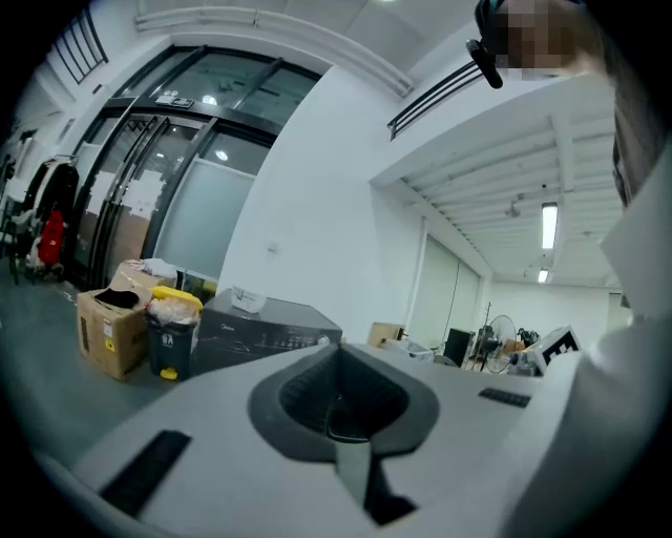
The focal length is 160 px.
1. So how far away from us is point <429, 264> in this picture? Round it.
about 262cm
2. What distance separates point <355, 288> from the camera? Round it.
about 176cm
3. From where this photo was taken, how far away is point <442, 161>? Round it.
about 142cm
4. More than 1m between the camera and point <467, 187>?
yes
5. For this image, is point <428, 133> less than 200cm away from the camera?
yes
